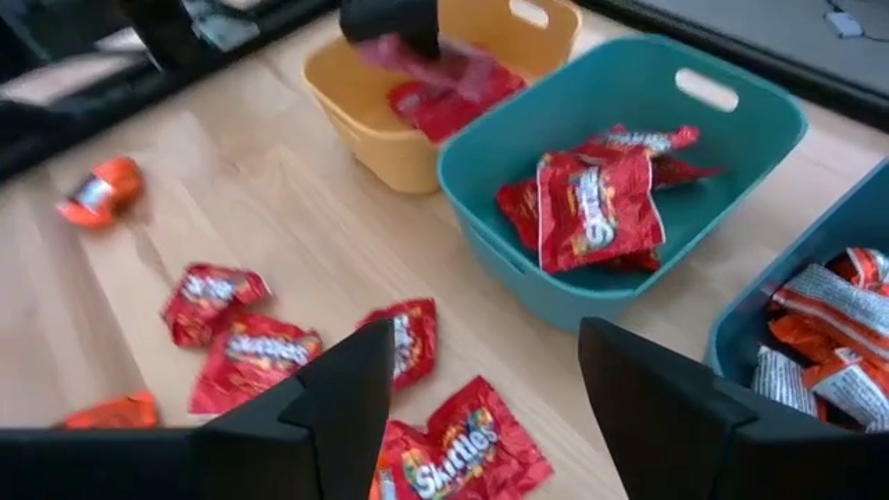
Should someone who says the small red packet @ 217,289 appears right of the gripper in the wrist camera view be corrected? yes
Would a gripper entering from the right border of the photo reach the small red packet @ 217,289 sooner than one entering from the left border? no
